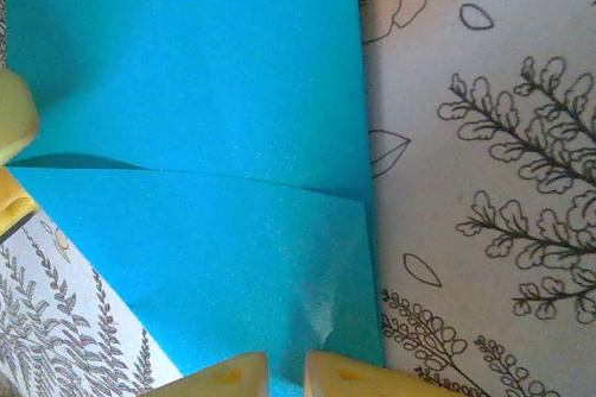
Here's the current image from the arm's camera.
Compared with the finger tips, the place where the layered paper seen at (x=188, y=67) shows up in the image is higher.
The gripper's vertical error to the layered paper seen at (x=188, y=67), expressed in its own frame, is 0.057 m up.
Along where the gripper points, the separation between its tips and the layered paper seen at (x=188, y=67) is 0.020 m.
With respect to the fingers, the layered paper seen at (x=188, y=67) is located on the left.
